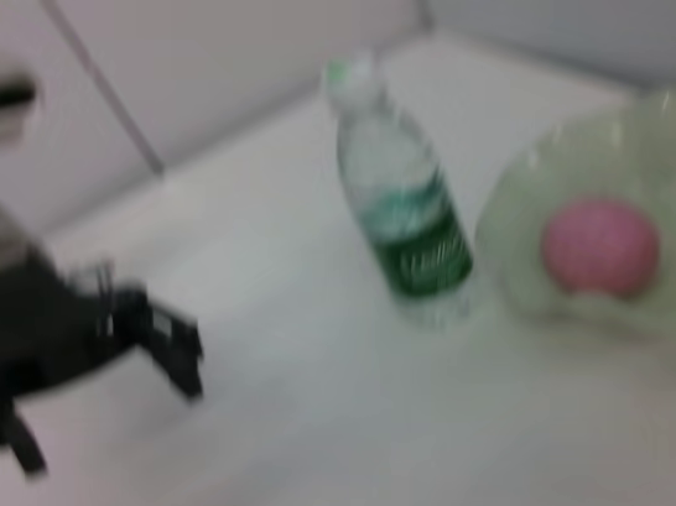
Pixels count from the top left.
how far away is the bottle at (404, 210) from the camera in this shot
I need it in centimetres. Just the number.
42.0
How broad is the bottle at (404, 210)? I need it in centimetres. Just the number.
5.7
